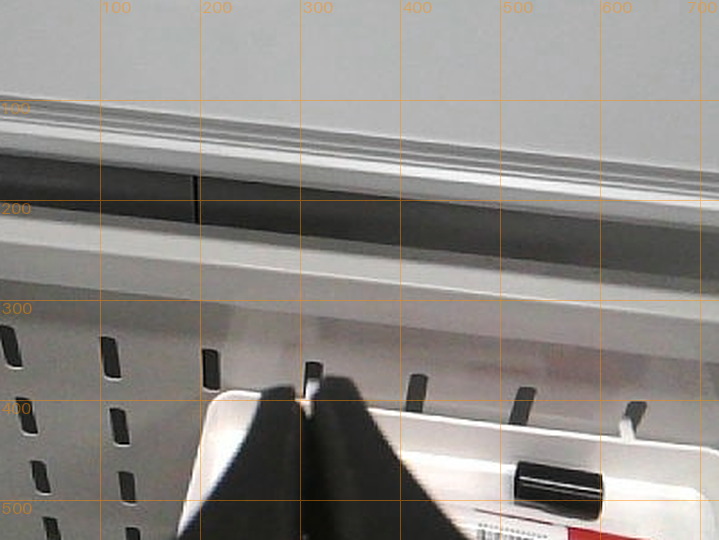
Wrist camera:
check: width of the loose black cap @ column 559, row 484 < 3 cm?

yes

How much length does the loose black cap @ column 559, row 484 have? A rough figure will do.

Roughly 3 cm.

